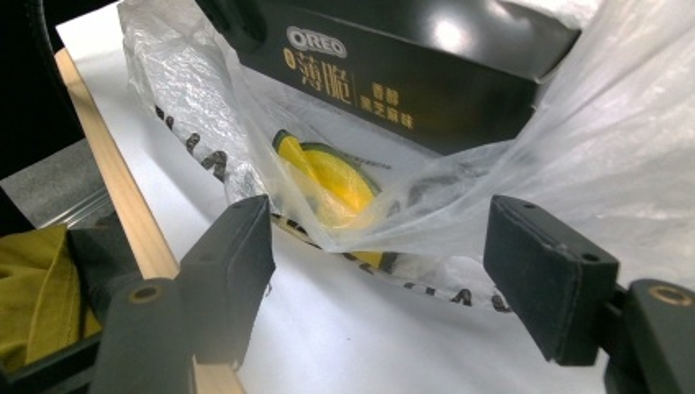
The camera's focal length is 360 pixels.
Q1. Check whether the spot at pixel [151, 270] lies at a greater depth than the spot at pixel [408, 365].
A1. Yes.

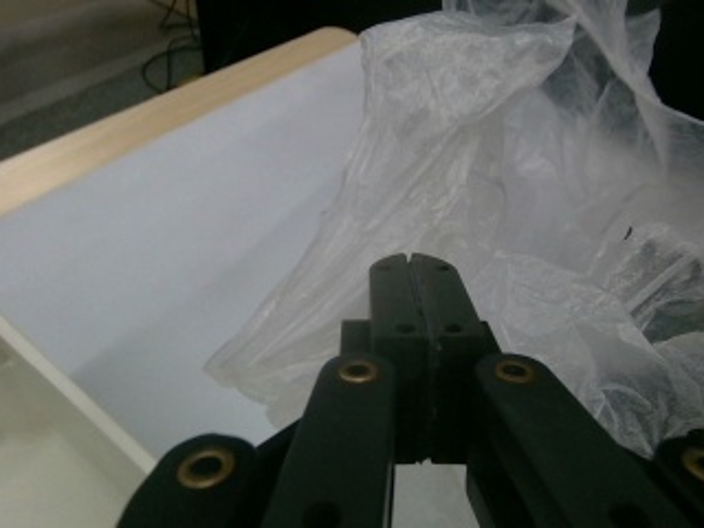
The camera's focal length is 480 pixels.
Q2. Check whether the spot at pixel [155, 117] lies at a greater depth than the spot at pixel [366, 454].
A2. Yes.

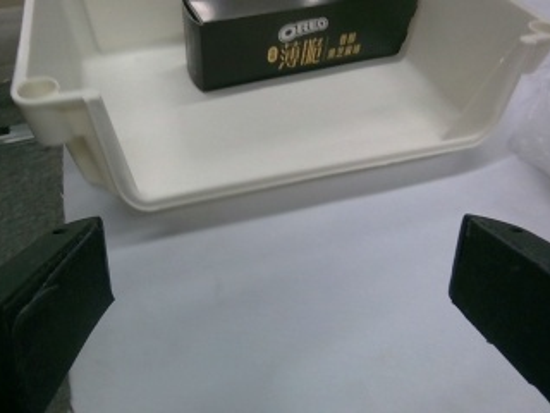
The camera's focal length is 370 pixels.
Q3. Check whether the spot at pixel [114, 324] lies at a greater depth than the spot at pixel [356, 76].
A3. No.

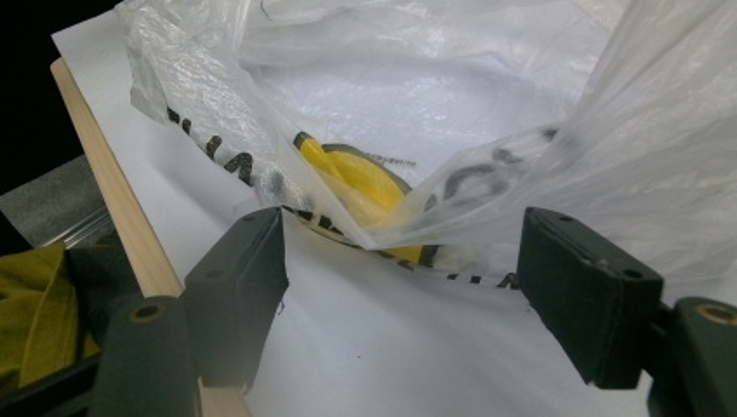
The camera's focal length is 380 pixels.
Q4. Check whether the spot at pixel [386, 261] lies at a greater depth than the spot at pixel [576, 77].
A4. No.

